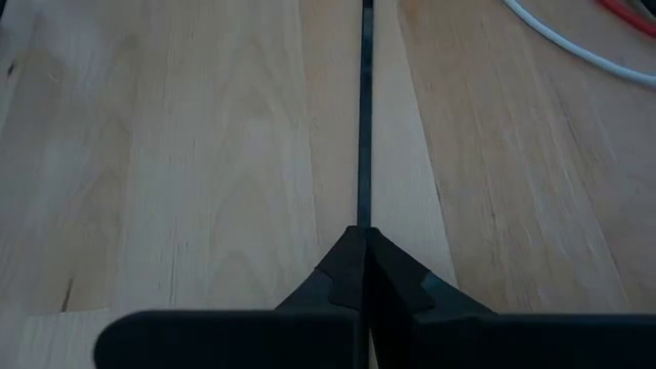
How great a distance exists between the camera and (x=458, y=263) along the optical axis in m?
0.104

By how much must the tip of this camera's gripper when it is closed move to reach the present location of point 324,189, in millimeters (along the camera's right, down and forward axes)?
(-13, -17, 14)

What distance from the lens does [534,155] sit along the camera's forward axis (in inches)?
4.27

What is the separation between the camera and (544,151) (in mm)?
108

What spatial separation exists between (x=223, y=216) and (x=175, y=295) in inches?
1.34

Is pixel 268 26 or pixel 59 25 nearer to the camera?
pixel 268 26

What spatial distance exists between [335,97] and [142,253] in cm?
10.0

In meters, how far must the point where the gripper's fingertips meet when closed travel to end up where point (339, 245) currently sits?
0.019

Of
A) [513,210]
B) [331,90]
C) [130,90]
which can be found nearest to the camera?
[513,210]

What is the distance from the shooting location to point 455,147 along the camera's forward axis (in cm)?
11.6

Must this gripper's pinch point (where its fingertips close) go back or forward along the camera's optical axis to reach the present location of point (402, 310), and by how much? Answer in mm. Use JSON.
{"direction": "back", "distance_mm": 47}

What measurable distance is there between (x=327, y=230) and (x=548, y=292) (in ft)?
0.229

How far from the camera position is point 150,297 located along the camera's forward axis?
127 millimetres

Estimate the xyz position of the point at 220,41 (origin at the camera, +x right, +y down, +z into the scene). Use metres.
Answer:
(-0.052, -0.069, 0.160)

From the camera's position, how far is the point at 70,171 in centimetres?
15.8

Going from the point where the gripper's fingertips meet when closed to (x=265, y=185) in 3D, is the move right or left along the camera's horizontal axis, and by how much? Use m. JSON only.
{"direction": "left", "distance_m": 0.035}

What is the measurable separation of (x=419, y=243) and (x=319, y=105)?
6.6 cm

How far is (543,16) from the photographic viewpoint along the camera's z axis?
0.402 feet

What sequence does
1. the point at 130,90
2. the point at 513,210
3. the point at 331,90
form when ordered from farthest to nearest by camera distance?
1. the point at 130,90
2. the point at 331,90
3. the point at 513,210

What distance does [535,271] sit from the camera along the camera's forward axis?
98mm

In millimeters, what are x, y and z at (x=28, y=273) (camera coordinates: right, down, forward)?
(-133, 39, 146)

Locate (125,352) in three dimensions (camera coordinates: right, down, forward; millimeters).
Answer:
(-23, 19, 37)

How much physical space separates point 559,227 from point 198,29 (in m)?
0.176

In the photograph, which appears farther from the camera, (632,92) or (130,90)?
(130,90)

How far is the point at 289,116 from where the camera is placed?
136 millimetres

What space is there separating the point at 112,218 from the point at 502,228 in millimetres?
154
